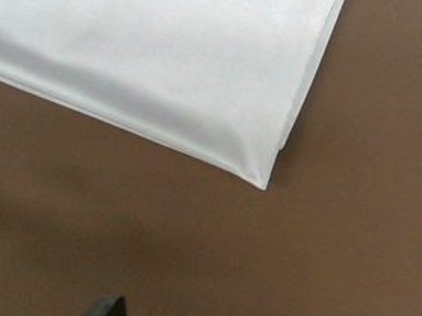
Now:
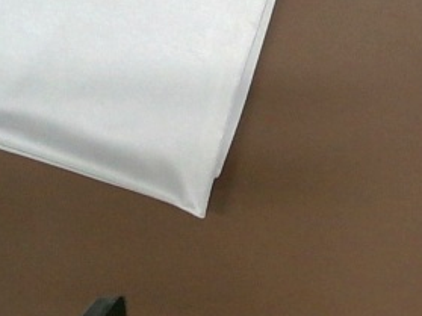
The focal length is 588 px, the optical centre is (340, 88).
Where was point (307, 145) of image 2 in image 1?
[377, 122]
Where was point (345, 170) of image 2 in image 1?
[414, 150]
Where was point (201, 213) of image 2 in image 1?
[263, 185]
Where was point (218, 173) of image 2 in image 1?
[283, 144]
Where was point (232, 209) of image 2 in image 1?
[294, 182]
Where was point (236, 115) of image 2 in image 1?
[306, 86]
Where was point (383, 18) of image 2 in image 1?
out of view
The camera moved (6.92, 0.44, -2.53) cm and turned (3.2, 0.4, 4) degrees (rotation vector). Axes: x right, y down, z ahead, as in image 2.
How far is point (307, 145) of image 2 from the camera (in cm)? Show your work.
In image 1: (377, 122)
Lens distortion: small
With the camera's turn undone = (377, 122) rotated by (-3.2, -0.4, -4) degrees = (376, 153)
Disparity in x = 376 - 307 = 69 px
Pixels from centre = 376 - 340 = 36 px
Depth = (focal length * move right - pixels from centre * move ahead) / disparity = (588 * 6.92 - 36 * (-2.53)) / 69 = (4068.96 - (-91.08)) / 69 = 4160.04 / 69 = 60.3 cm
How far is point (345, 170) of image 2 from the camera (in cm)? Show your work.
In image 1: (414, 150)
Lens distortion: small
With the camera's turn undone = (414, 150) rotated by (-3.2, -0.4, -4) degrees = (416, 178)
Disparity in x = 416 - 345 = 71 px
Pixels from centre = 416 - 340 = 76 px
Depth = (focal length * move right - pixels from centre * move ahead) / disparity = (588 * 6.92 - 76 * (-2.53)) / 71 = (4068.96 - (-192.28)) / 71 = 4261.24 / 71 = 60.0 cm
